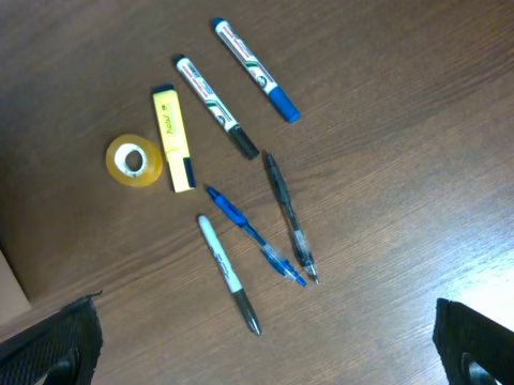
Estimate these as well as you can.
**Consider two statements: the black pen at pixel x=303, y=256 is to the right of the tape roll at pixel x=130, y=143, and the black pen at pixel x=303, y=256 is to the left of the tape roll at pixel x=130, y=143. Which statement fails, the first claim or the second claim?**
the second claim

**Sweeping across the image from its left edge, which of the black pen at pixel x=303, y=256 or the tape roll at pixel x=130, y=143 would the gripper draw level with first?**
the tape roll

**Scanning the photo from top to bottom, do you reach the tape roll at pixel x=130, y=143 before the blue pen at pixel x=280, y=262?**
yes

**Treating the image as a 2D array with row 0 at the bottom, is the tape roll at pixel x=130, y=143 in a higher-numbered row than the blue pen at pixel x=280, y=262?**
yes

